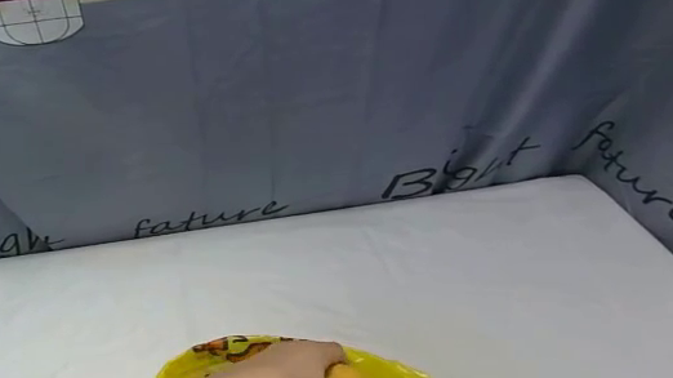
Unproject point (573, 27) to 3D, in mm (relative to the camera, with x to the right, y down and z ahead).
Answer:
(227, -180, 694)

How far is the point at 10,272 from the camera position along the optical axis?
65.5 centimetres

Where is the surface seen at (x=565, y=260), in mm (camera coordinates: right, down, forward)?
(241, 86, 764)

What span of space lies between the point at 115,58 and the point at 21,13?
8.7 cm

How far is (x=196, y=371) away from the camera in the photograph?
524 millimetres

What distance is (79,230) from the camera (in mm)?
673

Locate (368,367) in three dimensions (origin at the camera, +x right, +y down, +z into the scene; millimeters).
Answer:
(25, 171, 557)

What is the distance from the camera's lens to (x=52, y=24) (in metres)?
0.452

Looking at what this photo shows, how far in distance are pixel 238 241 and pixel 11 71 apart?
1.178 ft

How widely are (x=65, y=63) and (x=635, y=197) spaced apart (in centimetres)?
65.1

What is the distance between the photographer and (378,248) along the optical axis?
75.5 cm

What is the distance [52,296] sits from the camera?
64.0cm

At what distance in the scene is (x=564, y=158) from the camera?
882 millimetres

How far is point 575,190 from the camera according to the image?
86.1 centimetres

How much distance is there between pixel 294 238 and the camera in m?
0.756
